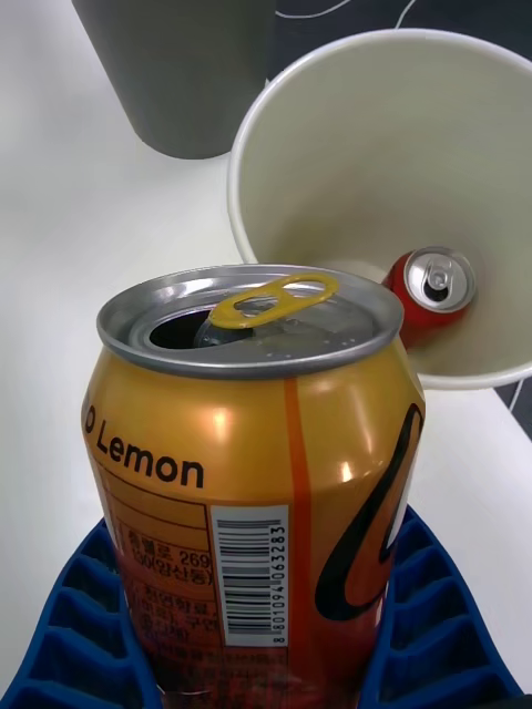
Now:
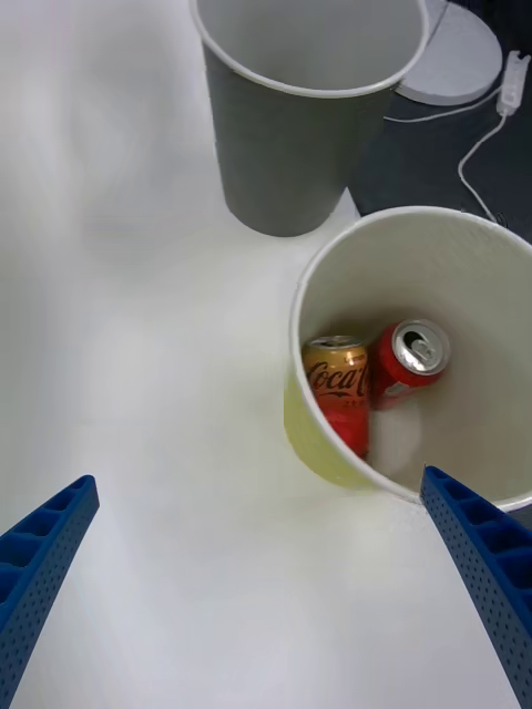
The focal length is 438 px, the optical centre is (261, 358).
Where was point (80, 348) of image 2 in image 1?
[28, 338]
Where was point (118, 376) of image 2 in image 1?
[79, 357]
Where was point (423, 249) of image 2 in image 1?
[375, 99]
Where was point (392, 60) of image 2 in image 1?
out of view
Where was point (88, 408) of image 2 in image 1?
[56, 400]
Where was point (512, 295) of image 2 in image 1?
[493, 126]
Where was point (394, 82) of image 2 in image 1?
out of view
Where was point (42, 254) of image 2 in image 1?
out of view
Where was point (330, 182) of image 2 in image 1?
[250, 69]
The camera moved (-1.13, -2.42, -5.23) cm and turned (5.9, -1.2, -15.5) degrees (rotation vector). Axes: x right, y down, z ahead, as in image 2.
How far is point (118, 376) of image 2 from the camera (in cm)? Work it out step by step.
Same point in image 1: (79, 357)
Lens distortion: small
With the camera's turn undone = (79, 357) rotated by (-5.9, 1.2, 15.5) degrees = (90, 354)
Shift in x = 90 - 118 = -28 px
Pixels from centre = 90 - 261 = -171 px
Depth = (focal length · move right - pixels from centre · move ahead) / shift = (438 · (-1.13) - (-171) · (-5.23)) / (-28) = (-494.94 - 894.33) / (-28) = -1389.27 / (-28) = 49.6 cm
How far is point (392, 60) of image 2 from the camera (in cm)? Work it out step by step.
Same point in image 1: out of view, so can't triangulate
Estimated depth ≈ 39.7 cm
